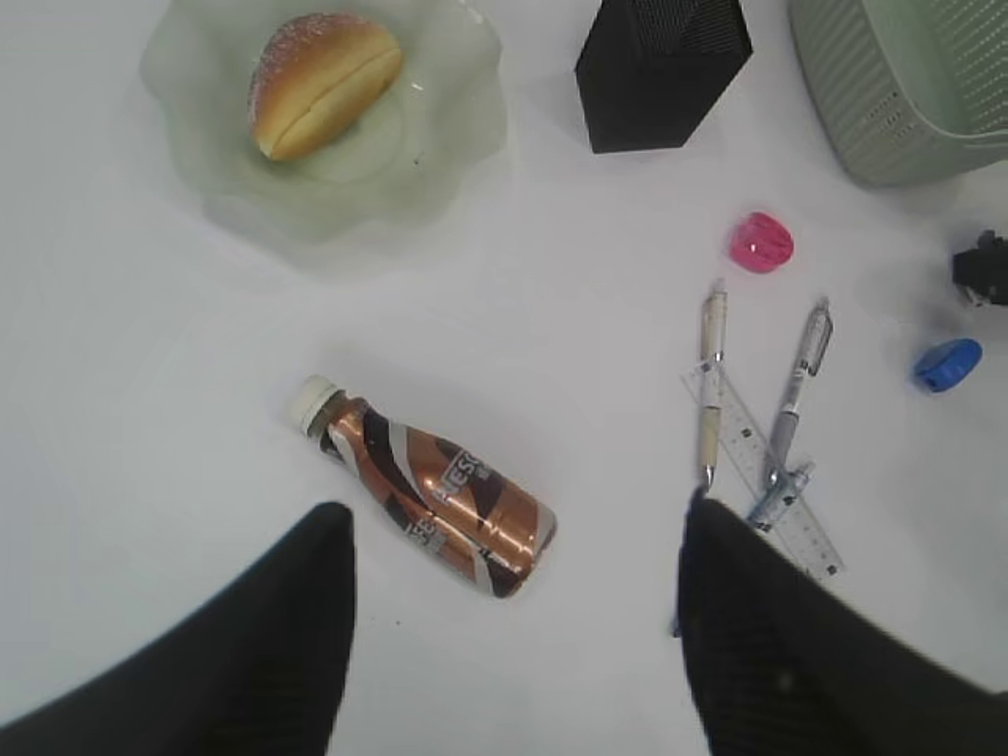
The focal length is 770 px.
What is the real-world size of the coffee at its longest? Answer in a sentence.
Taking its longest dimension, the coffee measures about 0.161 metres.

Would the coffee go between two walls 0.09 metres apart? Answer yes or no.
Yes.

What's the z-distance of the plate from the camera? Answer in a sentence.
The scene depth at the plate is 0.467 metres.

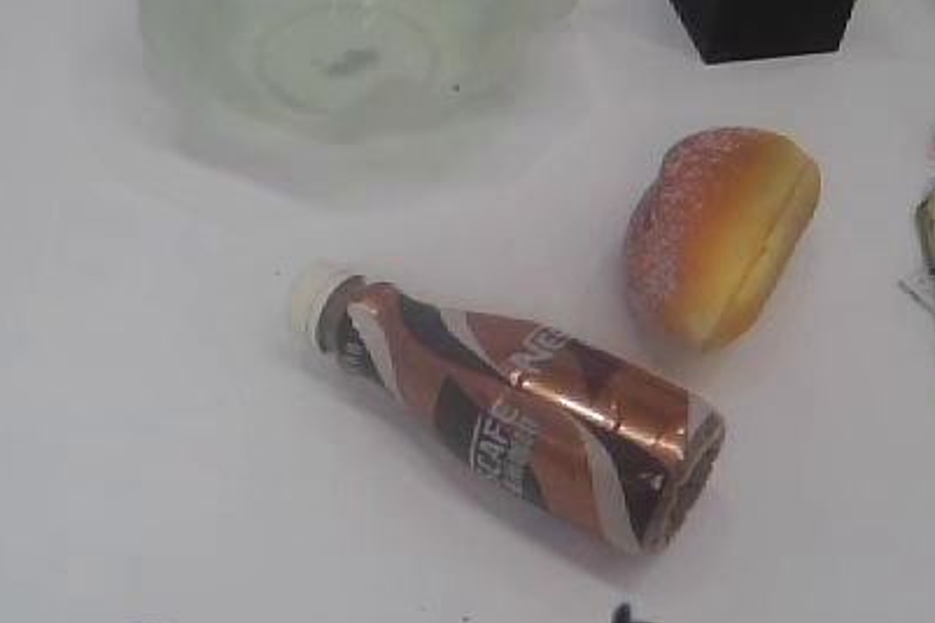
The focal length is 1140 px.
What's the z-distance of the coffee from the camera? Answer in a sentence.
The scene depth at the coffee is 0.381 metres.

